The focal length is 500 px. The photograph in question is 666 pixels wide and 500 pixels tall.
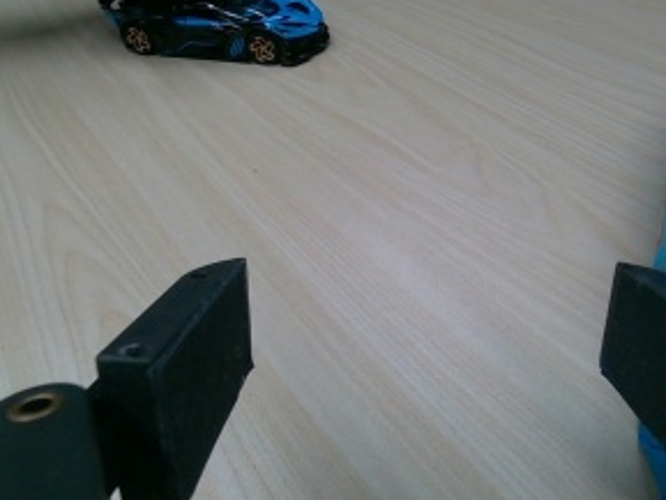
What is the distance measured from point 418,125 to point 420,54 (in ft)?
0.289

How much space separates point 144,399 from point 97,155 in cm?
24.4

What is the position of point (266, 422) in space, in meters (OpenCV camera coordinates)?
(-0.021, 0.055, 0.162)

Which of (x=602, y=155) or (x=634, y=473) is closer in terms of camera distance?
(x=634, y=473)

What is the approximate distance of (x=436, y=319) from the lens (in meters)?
0.184

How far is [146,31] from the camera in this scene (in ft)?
1.143

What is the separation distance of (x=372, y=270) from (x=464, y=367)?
55mm

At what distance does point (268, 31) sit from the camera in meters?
0.323

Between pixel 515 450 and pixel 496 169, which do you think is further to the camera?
pixel 496 169

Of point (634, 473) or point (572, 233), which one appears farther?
point (572, 233)

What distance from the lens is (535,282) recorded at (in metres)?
0.191

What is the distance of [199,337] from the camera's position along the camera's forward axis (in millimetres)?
76

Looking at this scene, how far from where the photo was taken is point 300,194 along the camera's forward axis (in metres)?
0.240

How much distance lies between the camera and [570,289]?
187 mm

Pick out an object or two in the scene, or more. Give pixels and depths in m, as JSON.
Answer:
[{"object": "car", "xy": [217, 19], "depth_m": 0.332}]

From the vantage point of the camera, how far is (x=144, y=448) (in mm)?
67

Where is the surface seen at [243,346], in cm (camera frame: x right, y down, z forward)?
(-1.7, 1.8, 9.6)

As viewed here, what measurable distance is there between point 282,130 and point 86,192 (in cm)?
10.3
